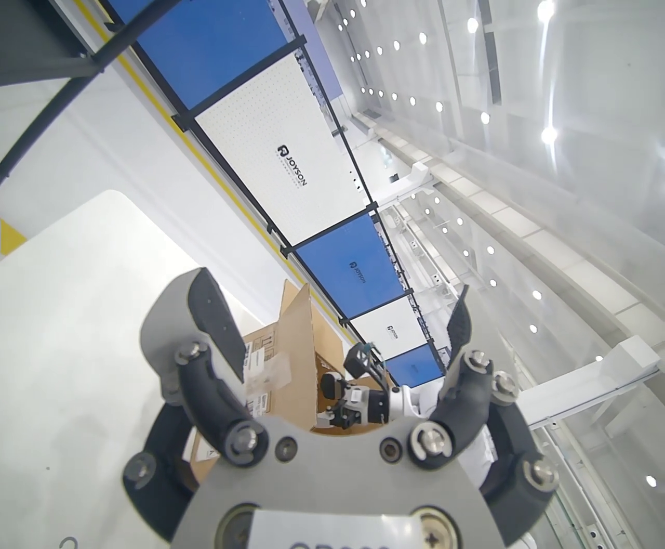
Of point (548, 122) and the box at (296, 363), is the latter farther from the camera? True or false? false
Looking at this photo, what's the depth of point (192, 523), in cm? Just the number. 4.8
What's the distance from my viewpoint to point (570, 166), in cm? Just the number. 392.5
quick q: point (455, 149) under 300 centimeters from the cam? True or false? false
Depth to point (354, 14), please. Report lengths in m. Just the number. 6.928
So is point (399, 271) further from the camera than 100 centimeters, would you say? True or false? true
